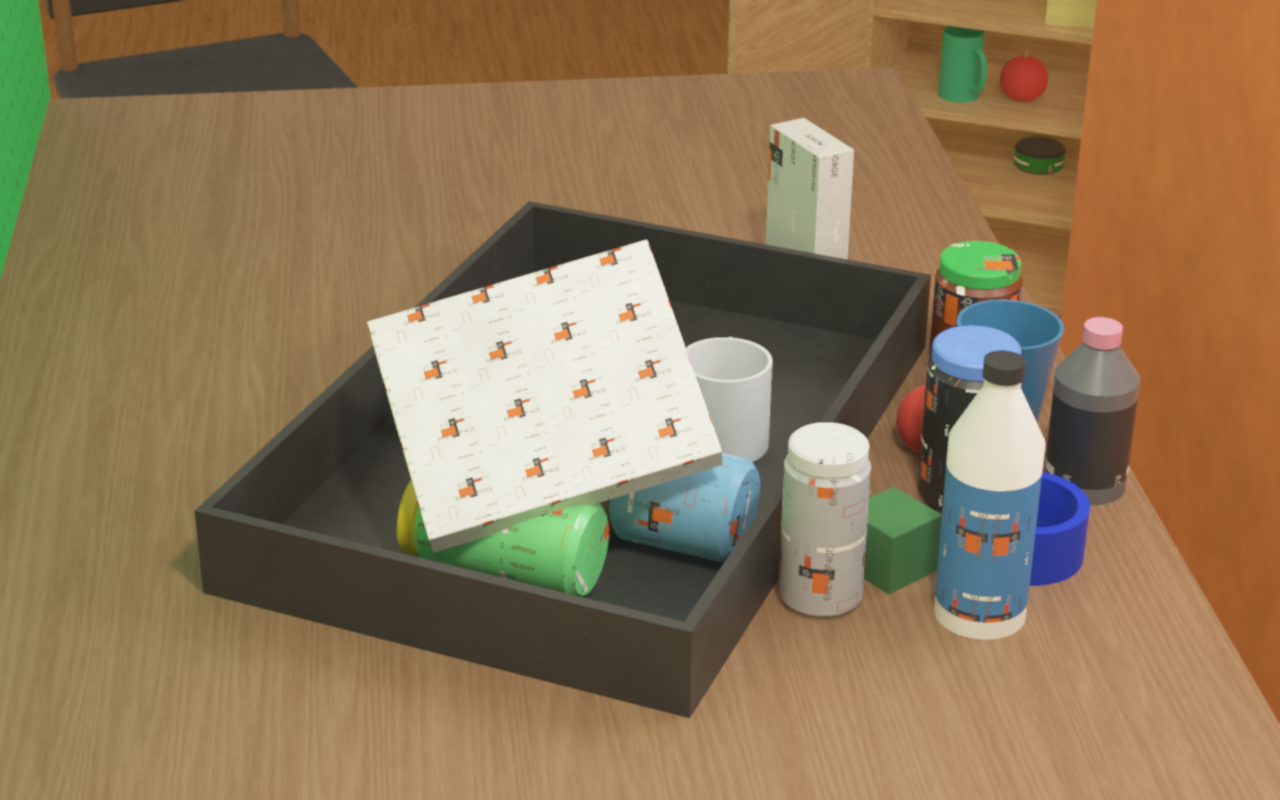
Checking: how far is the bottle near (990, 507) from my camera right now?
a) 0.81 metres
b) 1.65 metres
b

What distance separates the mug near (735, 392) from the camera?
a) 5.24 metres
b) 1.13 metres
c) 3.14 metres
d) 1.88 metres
d

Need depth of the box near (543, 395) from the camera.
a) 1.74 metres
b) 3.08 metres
a

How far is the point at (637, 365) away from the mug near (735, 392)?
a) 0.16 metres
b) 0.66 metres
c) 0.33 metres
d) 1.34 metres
a

